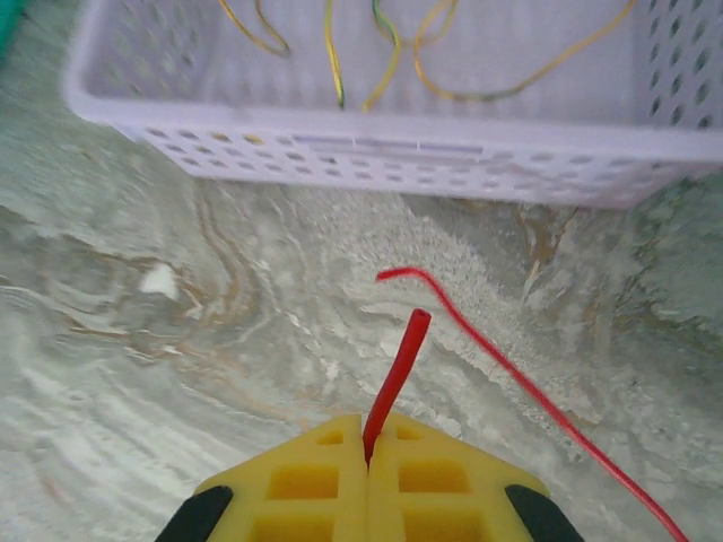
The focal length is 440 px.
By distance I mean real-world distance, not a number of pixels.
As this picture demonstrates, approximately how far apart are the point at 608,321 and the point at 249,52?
0.244 meters

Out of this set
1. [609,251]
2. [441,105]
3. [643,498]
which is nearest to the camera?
[643,498]

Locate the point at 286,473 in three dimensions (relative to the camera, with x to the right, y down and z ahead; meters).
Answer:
(-0.012, 0.033, 0.071)

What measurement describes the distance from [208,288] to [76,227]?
0.089m

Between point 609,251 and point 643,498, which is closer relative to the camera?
point 643,498

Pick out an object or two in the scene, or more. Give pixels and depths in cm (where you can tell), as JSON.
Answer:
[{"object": "red wire", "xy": [395, 373]}, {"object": "lilac basket", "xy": [373, 153], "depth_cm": 17.2}]

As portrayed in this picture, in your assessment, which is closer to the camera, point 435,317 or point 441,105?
point 435,317

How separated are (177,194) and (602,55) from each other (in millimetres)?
243

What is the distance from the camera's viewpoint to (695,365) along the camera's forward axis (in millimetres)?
199

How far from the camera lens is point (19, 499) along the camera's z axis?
0.215 m

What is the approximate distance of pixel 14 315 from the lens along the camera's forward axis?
23.9cm

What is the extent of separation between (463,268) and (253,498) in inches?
6.87

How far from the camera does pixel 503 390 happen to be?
0.672ft

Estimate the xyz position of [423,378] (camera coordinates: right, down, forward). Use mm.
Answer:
(28, 51, 210)

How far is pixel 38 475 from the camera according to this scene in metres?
0.217

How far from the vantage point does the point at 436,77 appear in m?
0.242

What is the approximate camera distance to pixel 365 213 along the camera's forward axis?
0.759ft

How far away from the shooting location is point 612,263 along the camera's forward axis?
0.213 metres
